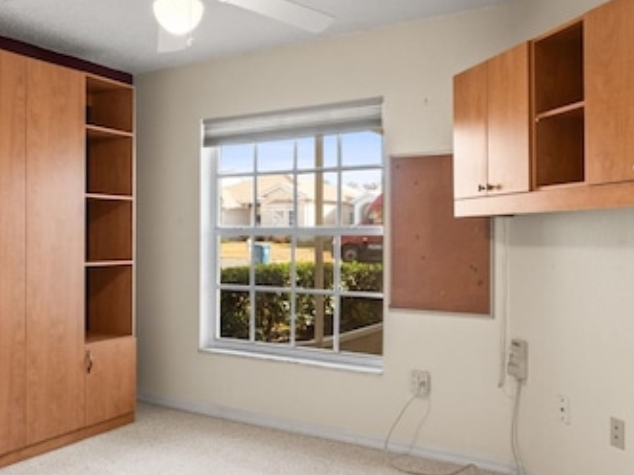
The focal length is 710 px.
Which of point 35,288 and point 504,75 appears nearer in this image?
point 504,75

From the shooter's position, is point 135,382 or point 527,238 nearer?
point 527,238

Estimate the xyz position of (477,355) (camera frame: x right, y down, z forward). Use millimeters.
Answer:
(831, 614, 3823)

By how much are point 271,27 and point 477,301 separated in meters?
1.88

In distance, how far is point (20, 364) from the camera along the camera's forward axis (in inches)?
146

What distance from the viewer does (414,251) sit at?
4003 mm

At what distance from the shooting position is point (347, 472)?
3.67 meters

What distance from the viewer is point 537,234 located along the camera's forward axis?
3.51 meters

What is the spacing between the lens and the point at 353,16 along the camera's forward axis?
3.85 m

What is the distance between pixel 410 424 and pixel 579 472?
3.35ft

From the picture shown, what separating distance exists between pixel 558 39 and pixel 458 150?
739mm

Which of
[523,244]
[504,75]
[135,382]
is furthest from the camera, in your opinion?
[135,382]

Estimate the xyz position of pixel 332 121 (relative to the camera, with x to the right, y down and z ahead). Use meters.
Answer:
(0.09, -0.70, 4.31)

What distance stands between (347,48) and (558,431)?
2.35 meters

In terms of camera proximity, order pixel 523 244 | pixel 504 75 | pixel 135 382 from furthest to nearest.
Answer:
pixel 135 382, pixel 523 244, pixel 504 75

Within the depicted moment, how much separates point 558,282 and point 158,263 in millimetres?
2726

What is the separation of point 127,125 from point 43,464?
2.13 m

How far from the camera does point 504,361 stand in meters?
3.74

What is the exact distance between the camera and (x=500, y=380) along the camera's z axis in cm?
375

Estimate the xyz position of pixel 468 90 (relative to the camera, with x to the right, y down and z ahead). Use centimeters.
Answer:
(69, -68, 339)

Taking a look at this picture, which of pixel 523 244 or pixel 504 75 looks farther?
pixel 523 244

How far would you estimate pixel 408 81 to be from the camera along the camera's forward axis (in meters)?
4.02

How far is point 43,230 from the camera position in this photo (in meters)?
3.85
